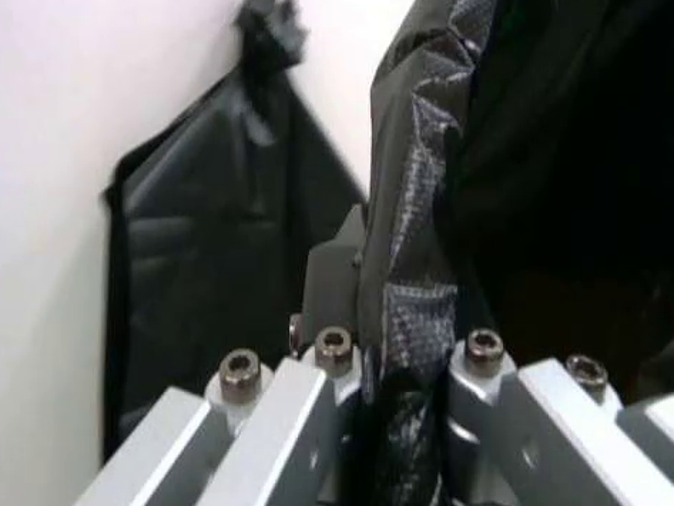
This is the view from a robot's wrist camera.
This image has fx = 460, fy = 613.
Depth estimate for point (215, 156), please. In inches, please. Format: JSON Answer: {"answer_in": 17.0}
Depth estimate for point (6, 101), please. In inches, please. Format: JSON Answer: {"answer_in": 14.0}
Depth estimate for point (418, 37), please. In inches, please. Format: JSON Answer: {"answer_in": 4.5}
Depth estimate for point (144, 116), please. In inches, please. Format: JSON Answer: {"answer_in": 16.8}
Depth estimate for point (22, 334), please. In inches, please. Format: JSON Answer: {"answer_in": 14.8}
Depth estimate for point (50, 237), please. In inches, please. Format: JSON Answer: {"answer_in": 15.1}
